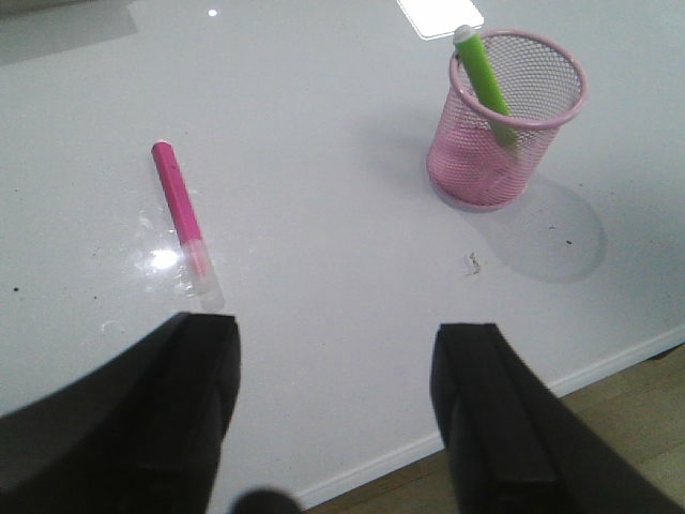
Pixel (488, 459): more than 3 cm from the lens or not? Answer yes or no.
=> yes
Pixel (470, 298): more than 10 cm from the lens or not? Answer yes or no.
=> yes
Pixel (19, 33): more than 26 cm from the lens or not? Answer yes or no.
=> yes
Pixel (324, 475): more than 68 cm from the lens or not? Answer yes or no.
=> no
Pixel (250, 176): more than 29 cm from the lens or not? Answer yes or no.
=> yes
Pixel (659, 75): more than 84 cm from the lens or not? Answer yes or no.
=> no
